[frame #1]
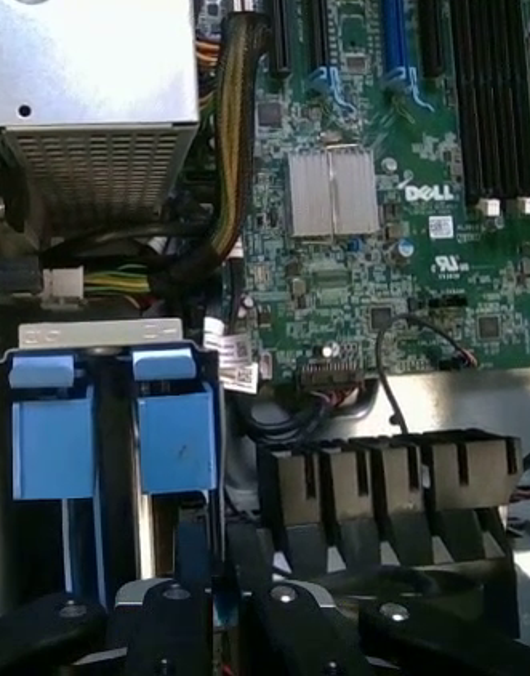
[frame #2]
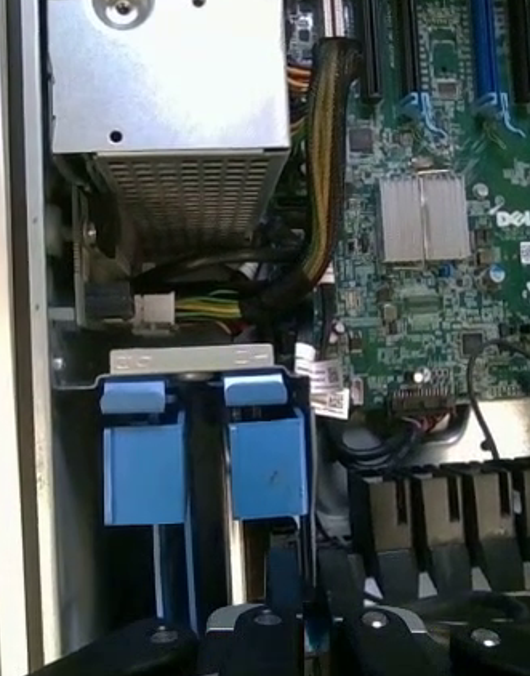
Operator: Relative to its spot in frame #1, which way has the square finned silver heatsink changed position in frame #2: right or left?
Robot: right
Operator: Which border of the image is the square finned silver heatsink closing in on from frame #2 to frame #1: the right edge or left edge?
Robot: left edge
